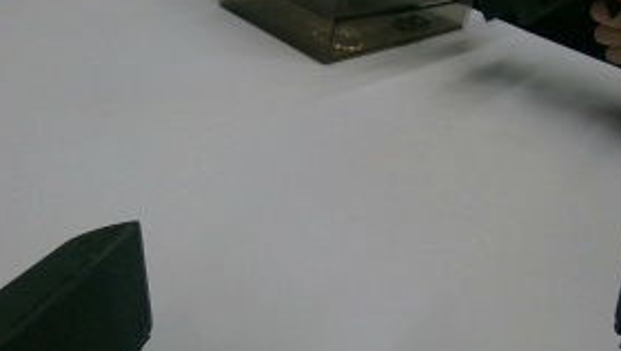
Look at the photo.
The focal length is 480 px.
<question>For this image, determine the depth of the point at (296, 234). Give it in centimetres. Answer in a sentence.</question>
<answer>From where the picture was taken, the point at (296, 234) is about 22.5 cm away.</answer>
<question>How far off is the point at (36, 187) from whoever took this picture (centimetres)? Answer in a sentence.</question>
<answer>Along the camera's viewing axis, the point at (36, 187) is 22.1 cm out.</answer>
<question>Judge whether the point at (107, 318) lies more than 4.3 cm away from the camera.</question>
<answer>Yep.</answer>
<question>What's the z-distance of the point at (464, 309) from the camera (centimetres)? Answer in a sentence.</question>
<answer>From where the picture was taken, the point at (464, 309) is about 20.6 cm away.</answer>
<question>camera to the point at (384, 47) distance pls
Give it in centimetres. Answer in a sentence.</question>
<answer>From the viewpoint of this photo, the point at (384, 47) is 43.0 cm away.</answer>
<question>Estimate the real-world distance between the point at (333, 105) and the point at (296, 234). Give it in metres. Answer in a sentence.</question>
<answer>The estimated distance from the point at (296, 234) to the point at (333, 105) is 0.133 m.</answer>
